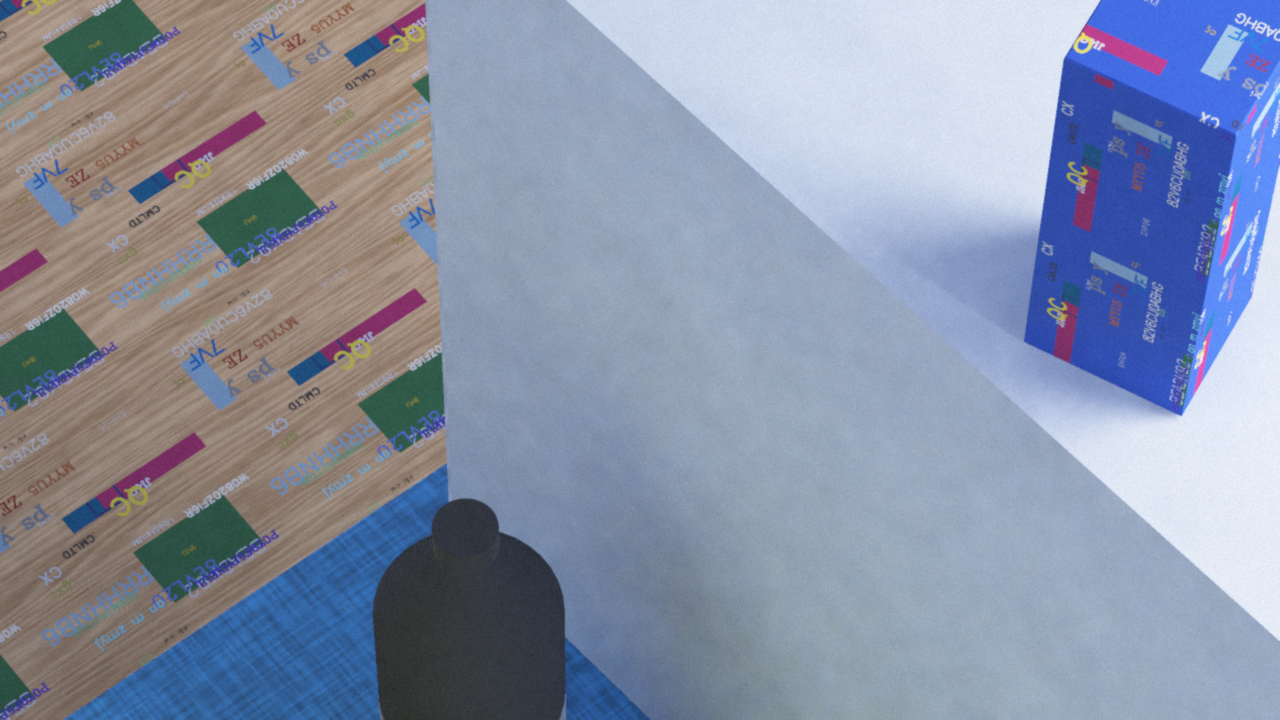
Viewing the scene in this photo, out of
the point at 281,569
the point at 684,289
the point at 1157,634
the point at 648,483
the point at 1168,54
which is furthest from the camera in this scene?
the point at 281,569

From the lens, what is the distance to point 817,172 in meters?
2.076

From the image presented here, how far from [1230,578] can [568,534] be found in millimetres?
589

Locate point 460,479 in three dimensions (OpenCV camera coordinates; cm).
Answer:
(-9.0, 6.0, 258.1)

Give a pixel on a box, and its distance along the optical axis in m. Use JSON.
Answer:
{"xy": [1157, 190], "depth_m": 1.901}

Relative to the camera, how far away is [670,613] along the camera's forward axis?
2465mm

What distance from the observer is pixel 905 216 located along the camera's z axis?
6.777 ft

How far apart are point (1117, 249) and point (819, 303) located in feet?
0.639

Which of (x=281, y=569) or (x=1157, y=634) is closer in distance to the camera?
(x=1157, y=634)

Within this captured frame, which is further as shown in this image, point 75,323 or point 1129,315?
point 75,323

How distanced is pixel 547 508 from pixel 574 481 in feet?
0.183

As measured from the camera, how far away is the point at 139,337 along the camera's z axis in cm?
356.2

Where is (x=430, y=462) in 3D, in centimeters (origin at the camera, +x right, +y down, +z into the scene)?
(-14.3, 7.0, 351.2)

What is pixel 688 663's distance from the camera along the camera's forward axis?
248.8 centimetres

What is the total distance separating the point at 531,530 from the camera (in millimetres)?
2545

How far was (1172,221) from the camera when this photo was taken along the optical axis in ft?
6.273

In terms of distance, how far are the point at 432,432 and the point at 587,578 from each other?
1008 mm

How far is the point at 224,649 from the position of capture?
259.8cm
